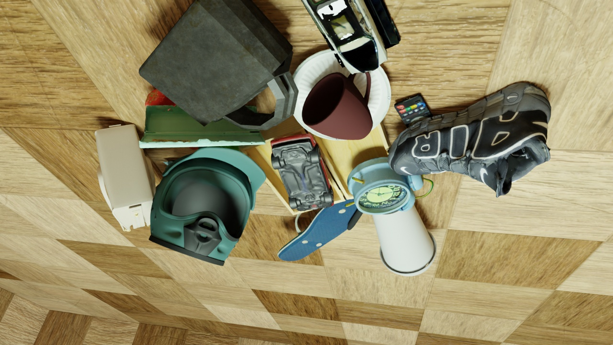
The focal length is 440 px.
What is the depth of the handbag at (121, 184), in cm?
92.0
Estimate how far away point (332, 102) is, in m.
0.595
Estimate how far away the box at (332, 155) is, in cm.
83.4
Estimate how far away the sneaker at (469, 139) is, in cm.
66.1
